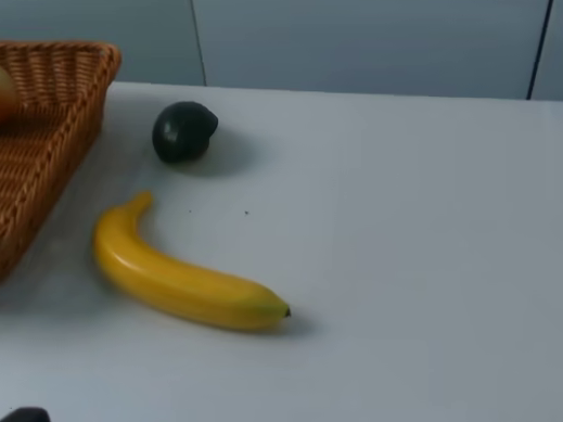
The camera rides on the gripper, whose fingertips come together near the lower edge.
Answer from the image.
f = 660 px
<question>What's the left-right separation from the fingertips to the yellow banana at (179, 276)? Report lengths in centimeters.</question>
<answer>7.0 cm left.</answer>
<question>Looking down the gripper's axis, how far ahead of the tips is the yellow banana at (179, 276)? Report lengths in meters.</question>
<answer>0.316 m.</answer>
